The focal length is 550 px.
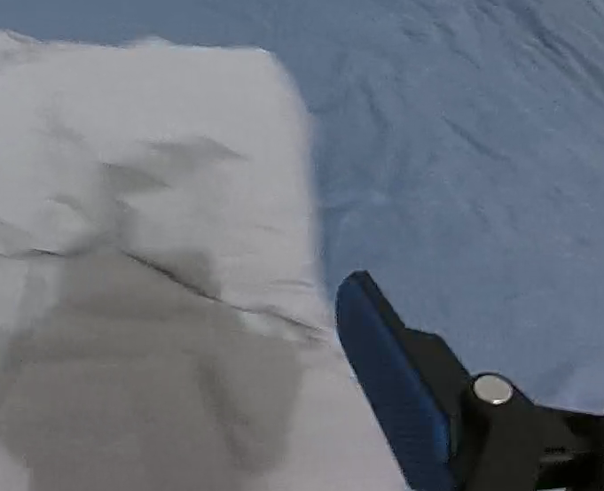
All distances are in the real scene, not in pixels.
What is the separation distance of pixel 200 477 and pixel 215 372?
0.08 m

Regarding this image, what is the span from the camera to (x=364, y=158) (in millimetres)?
552

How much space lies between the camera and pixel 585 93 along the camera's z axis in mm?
704

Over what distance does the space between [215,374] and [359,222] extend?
21.3 centimetres

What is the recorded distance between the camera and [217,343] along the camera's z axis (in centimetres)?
35.7

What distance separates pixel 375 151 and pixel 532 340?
254 millimetres

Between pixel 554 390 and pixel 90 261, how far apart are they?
369 mm

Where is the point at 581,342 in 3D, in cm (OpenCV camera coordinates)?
(24.5, 9.3, 42.7)

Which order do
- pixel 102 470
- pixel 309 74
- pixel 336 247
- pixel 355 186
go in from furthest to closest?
pixel 309 74, pixel 355 186, pixel 336 247, pixel 102 470

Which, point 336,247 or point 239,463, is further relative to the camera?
point 336,247

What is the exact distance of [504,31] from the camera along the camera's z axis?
2.631 feet

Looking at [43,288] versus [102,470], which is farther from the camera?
[43,288]

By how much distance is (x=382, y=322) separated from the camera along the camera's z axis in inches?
3.88

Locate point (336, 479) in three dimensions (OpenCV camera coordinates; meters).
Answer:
(0.025, 0.124, 0.273)

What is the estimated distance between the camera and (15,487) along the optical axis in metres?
0.23

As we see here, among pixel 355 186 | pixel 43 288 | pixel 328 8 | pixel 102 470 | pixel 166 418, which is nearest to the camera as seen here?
pixel 102 470

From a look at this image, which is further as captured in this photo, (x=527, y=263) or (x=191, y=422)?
(x=527, y=263)

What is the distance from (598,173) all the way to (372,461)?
482 mm

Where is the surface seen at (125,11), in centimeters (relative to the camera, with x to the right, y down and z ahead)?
(-25.3, -34.4, 72.5)

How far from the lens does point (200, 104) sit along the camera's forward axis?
38.7 centimetres

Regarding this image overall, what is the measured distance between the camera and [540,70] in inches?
28.83

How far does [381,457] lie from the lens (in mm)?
285

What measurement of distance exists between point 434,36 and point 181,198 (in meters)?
0.55
